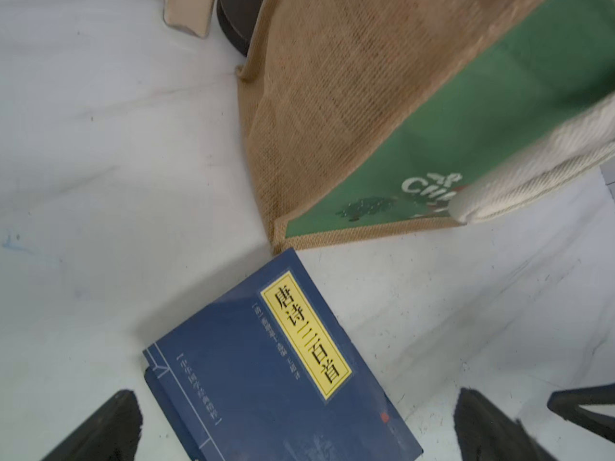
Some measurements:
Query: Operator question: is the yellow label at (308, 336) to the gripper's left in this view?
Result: no
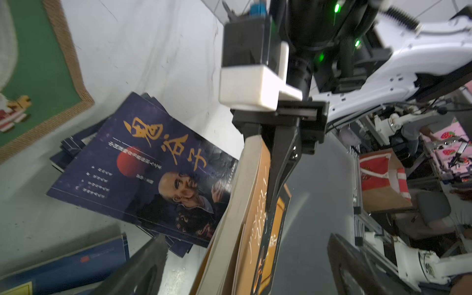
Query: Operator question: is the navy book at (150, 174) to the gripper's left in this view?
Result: yes
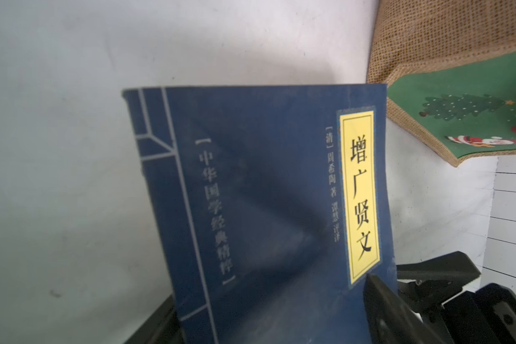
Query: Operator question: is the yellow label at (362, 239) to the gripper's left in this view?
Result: no
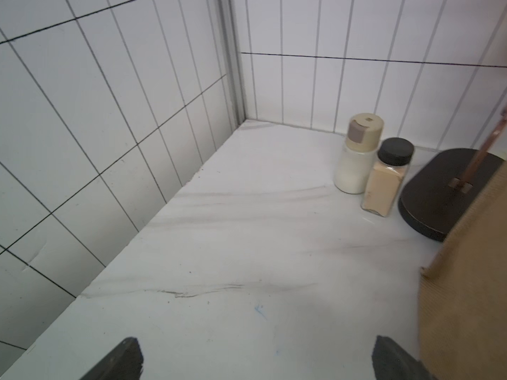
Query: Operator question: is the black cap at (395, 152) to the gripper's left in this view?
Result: no
